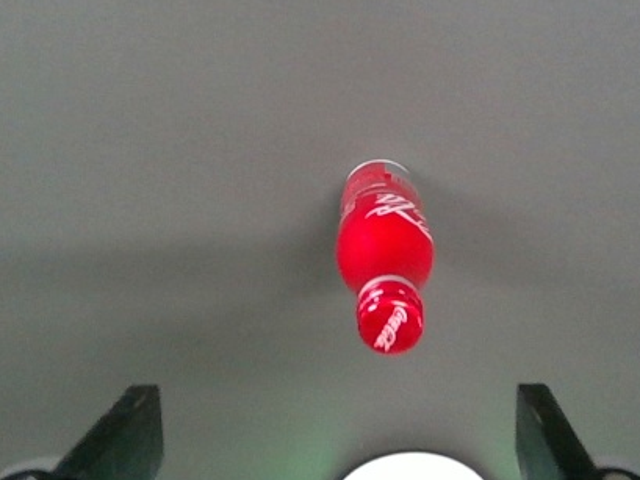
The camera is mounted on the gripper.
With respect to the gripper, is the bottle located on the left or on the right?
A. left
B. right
B

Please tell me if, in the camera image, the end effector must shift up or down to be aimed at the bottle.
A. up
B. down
A

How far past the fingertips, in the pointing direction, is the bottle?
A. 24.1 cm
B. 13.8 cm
B

